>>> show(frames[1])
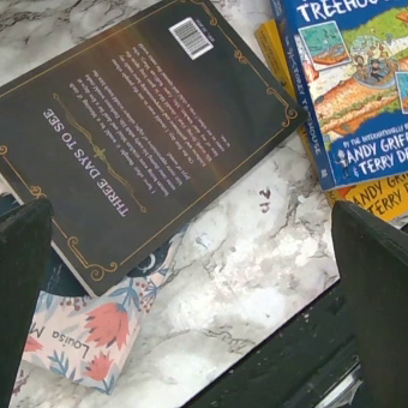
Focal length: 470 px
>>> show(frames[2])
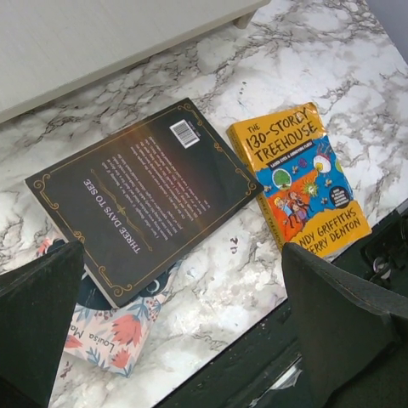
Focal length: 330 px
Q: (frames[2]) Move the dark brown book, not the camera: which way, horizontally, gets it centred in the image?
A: Right.
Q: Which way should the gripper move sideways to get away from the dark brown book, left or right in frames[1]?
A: Right.
